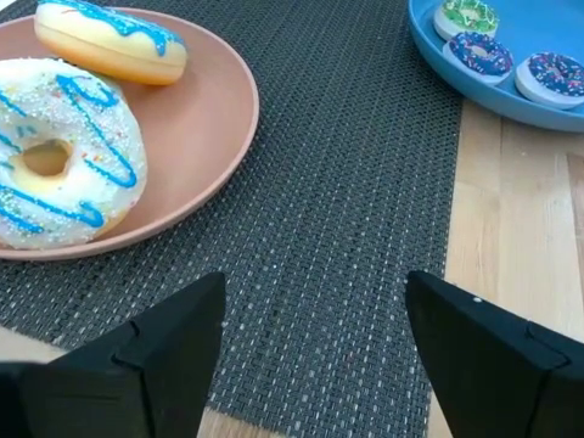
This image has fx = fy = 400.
What is the distance between the spot at (304, 121) and the spot at (410, 89), measured point to point in cm? Leave out the unit. 8.4
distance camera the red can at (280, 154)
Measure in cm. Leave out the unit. Not in frame.
Seen from the camera, which is farther off, the spot at (417, 85) or the white donut at (26, 153)? spot at (417, 85)
